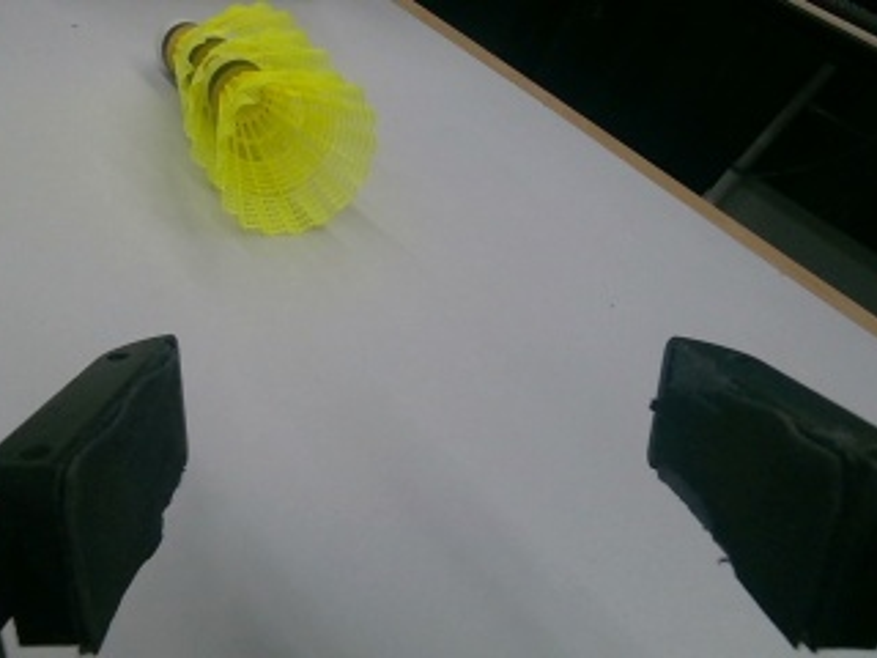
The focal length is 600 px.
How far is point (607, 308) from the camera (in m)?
0.280
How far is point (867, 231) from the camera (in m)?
1.429
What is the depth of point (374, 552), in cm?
15.7
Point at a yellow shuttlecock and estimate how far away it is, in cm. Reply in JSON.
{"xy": [275, 116], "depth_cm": 23.3}
